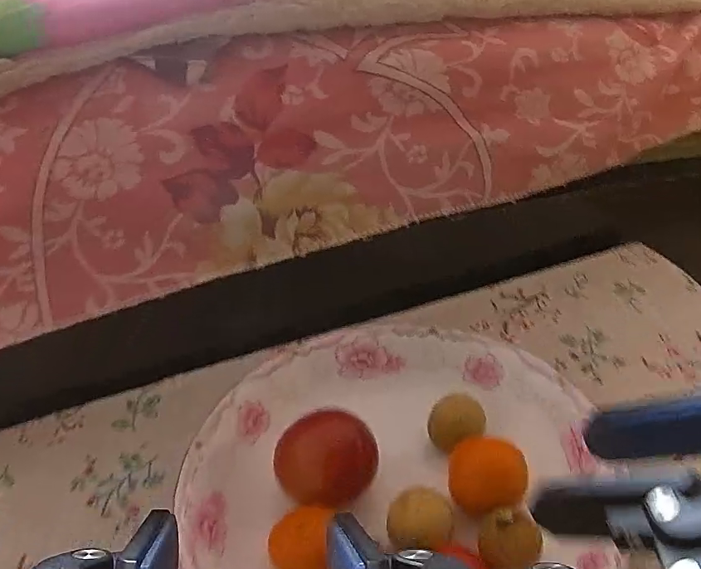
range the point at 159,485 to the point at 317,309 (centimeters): 13.0
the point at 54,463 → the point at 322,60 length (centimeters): 24.5
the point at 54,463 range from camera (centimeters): 27.6
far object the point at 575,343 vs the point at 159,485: point at 575,343
